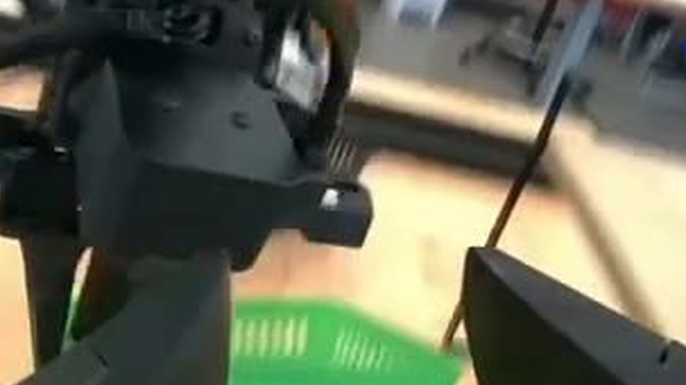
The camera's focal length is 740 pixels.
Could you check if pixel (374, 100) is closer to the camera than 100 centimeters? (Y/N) Y.
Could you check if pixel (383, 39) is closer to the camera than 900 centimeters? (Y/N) Y.
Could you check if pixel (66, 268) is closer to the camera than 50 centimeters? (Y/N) Y.
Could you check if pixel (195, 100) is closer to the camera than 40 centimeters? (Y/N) Y.
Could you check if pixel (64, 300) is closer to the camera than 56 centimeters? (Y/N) Y.
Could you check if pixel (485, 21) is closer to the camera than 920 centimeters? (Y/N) Y.
